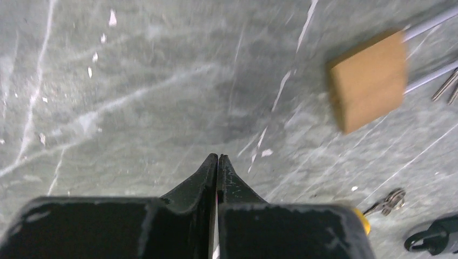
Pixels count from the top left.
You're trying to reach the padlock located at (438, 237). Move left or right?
Right.
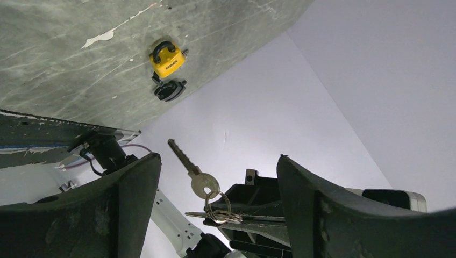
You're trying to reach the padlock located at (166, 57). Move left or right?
Left.
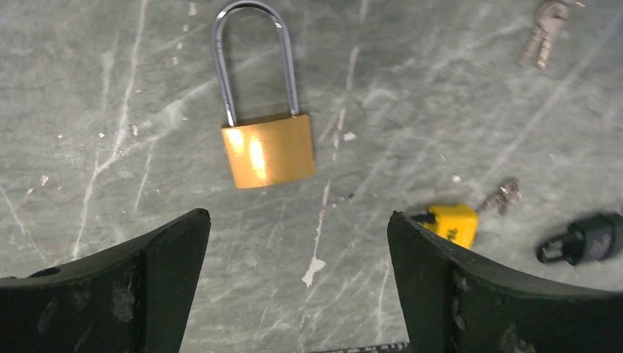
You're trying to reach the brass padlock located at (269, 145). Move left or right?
Left.
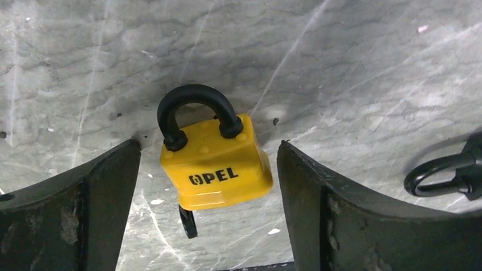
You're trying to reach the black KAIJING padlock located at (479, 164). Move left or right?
Right.
